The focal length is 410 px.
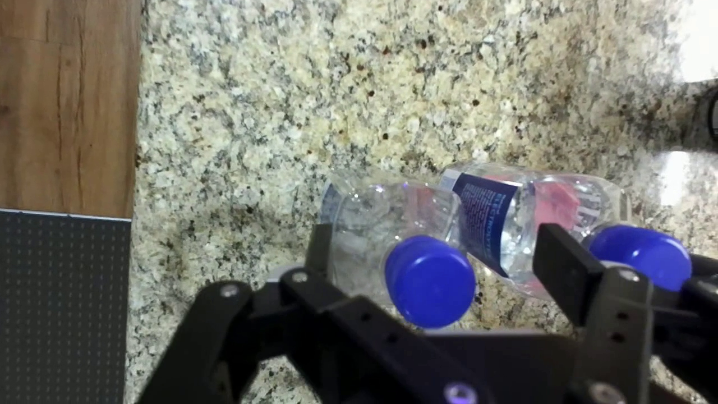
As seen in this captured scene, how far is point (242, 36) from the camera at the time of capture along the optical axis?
286 millimetres

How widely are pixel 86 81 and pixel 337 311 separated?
1.22 metres

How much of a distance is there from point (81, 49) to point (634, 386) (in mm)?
1285

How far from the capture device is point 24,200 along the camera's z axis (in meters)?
1.06

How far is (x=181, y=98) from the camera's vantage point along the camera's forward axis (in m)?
0.29

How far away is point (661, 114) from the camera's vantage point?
0.34m

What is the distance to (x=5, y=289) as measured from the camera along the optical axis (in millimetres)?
1085

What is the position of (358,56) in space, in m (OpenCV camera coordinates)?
(-0.003, -0.106, 0.299)

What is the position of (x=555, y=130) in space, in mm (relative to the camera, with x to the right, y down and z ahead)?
(154, -58, 328)

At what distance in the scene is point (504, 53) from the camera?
313 millimetres

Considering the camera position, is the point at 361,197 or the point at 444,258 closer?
the point at 444,258

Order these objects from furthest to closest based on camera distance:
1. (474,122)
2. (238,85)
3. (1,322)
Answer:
(1,322)
(474,122)
(238,85)

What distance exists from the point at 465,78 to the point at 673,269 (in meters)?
0.20

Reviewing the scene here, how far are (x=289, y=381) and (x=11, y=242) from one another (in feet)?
3.71

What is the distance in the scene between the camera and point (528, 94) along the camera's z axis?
0.32m

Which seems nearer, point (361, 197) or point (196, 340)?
point (196, 340)

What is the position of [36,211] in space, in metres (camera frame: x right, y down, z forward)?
(-0.846, 0.023, 1.072)

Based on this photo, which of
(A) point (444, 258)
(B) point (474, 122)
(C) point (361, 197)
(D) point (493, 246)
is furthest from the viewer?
(B) point (474, 122)

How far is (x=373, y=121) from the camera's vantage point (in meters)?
0.31

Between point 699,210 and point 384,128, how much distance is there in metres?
0.29

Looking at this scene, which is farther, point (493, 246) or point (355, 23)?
point (355, 23)

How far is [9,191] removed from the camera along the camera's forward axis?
1.06 meters

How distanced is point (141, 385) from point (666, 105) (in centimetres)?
47.2
